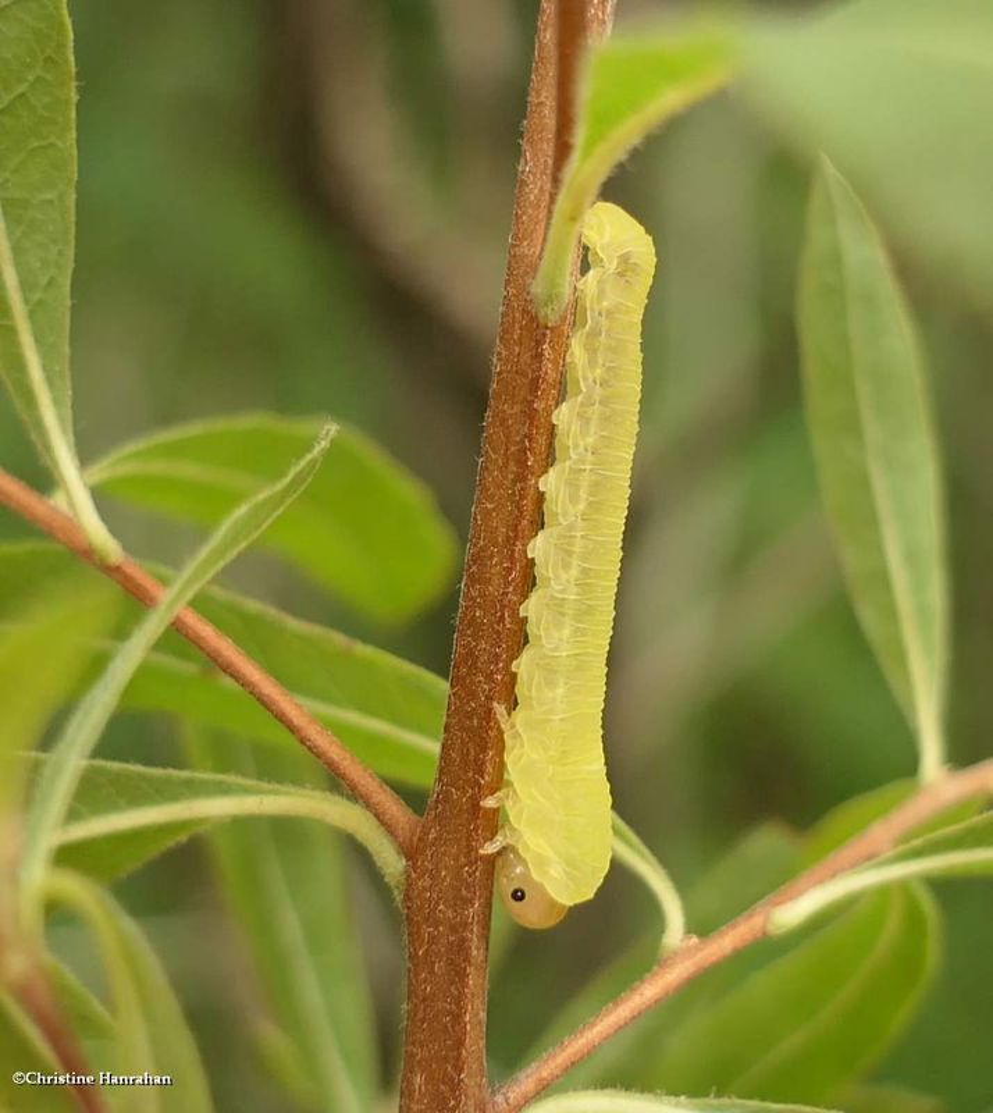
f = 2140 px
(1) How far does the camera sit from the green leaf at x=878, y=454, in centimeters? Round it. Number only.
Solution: 8
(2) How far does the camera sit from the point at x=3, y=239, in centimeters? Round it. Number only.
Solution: 7
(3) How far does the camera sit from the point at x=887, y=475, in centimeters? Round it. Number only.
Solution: 8
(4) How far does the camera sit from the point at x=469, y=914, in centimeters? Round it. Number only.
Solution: 7
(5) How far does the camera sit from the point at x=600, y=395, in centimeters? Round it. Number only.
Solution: 9
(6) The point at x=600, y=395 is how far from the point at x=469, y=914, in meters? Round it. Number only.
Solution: 0.03
